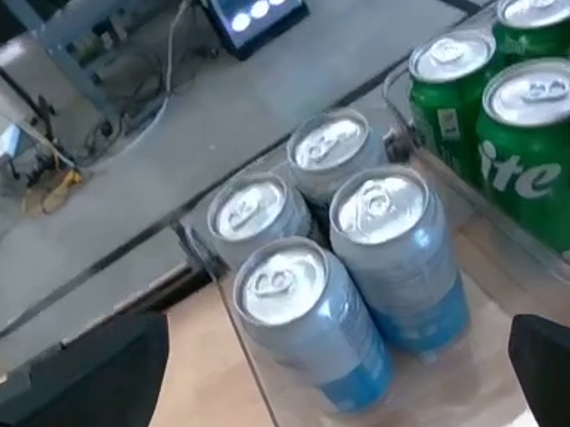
Query: On which side should I place a label so it sits over the green soda can at 542,30, left or right?
(A) right
(B) left
Result: (A) right
Query: Would pushing the green soda can at 542,30 toward the silver-topped can at 390,232 send it rightward in this image?
(A) yes
(B) no
Result: (B) no
